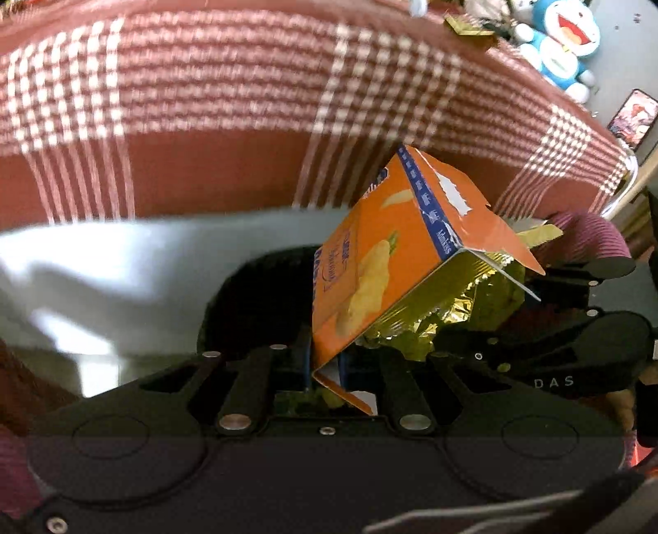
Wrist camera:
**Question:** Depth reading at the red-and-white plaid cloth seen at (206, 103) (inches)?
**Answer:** 6.0 inches

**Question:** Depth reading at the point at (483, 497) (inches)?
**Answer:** 1.4 inches

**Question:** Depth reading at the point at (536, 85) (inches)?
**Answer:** 8.8 inches

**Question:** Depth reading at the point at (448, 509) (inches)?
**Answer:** 1.3 inches

